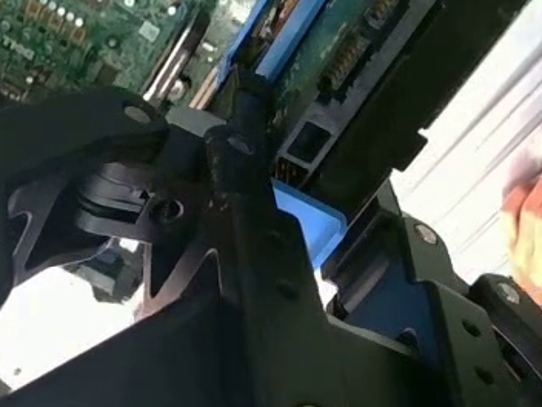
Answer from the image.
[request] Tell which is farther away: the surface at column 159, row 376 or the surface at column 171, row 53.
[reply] the surface at column 171, row 53
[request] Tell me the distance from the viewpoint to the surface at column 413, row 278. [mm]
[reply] 114 mm
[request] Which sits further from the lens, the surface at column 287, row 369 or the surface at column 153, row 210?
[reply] the surface at column 153, row 210
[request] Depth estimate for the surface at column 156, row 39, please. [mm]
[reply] 451 mm
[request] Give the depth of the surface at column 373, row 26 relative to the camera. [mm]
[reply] 121 mm
